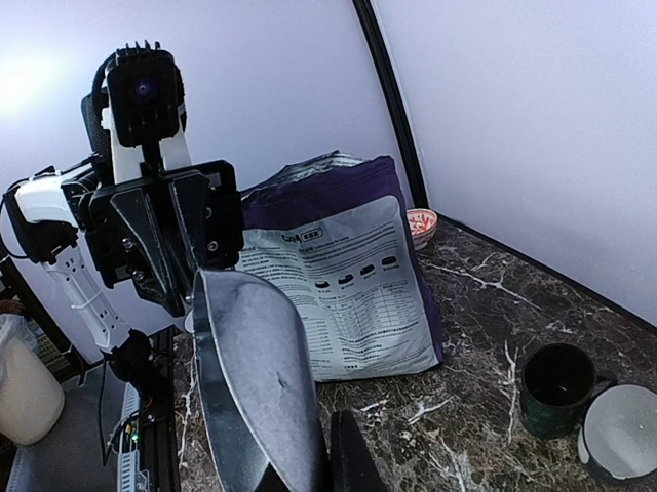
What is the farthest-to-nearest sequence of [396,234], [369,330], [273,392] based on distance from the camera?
1. [369,330]
2. [396,234]
3. [273,392]

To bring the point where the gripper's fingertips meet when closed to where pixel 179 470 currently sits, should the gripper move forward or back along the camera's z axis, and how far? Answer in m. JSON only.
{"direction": "back", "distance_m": 0.027}

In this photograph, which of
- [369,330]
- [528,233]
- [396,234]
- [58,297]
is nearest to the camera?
[396,234]

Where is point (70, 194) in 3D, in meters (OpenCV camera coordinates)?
(-0.238, -0.050, 0.278)

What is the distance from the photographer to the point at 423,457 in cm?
36.4

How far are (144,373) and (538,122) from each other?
0.81m

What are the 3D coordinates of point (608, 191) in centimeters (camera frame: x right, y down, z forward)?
(41.7, -8.0, 38.5)

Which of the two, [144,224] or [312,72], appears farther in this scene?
[312,72]

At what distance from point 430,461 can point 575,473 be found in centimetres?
17.8

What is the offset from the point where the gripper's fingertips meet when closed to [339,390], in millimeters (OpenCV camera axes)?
(31, 165, 410)

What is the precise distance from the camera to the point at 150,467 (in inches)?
2.33

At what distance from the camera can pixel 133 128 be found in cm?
16.2

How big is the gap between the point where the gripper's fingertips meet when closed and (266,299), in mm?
42

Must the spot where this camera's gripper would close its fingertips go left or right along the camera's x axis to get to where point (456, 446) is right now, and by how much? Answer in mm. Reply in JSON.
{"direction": "right", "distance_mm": 33}

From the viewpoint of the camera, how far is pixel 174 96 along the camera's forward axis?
6.58 inches

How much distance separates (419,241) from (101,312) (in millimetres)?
626

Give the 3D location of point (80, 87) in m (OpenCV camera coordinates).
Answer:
(-0.497, -0.333, 0.568)

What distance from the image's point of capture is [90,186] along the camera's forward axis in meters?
0.26

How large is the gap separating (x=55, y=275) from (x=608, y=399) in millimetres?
753

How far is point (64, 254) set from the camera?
1.461 ft

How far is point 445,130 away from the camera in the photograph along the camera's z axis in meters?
0.70

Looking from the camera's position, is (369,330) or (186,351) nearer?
(369,330)

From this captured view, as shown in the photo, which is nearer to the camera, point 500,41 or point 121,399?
point 500,41

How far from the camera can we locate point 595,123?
1.183 feet

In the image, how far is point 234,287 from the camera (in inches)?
4.24

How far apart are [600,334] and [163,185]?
1.852ft

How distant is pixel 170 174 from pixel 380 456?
39.8 cm
